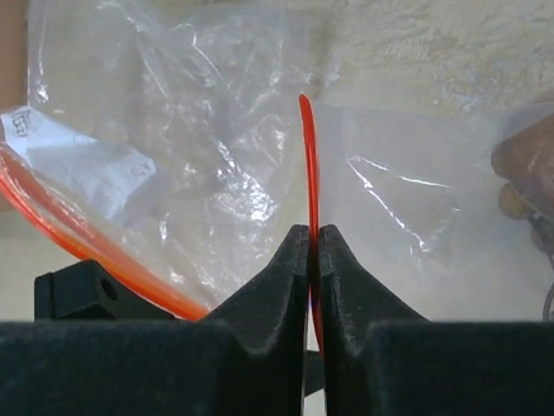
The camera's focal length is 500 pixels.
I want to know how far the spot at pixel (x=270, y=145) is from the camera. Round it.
Estimated at 38 cm.
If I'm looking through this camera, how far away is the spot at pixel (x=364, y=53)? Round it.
The spot at pixel (x=364, y=53) sits about 34 cm away.
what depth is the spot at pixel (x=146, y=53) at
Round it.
43 cm, roughly.
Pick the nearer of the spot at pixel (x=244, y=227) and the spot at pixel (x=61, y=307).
The spot at pixel (x=61, y=307) is closest.
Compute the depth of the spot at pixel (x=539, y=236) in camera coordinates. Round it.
Around 30 cm.
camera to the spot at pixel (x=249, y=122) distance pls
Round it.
Estimated at 39 cm.
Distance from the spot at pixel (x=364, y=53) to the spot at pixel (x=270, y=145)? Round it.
Close to 10 cm.
